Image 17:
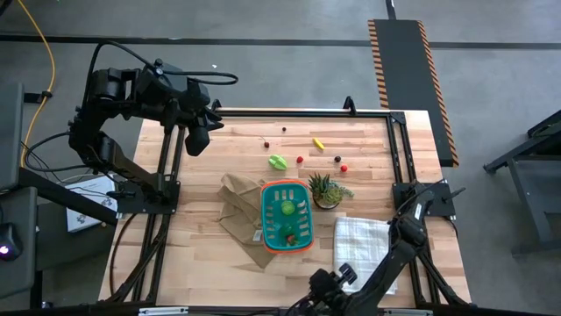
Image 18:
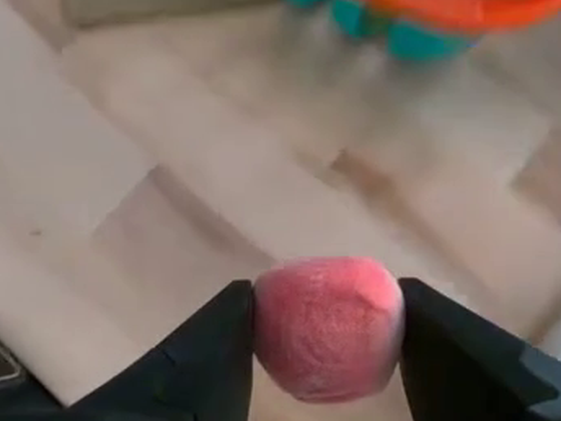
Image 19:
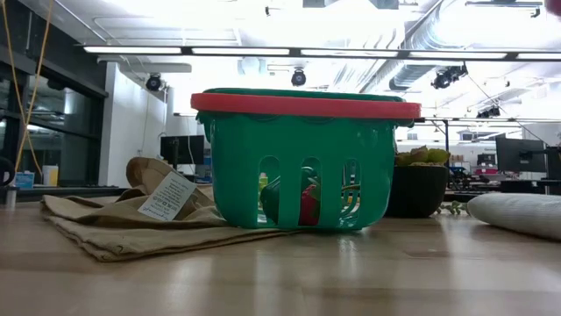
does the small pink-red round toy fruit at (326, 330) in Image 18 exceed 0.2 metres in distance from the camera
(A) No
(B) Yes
A
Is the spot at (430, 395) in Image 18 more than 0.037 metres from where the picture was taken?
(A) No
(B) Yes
B
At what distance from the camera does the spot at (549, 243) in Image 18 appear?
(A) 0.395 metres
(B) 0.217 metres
B
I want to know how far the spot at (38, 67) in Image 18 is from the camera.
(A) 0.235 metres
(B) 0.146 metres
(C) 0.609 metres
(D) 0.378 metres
A
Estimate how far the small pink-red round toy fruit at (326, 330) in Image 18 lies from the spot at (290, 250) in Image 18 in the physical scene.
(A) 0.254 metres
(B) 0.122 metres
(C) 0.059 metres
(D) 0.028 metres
B
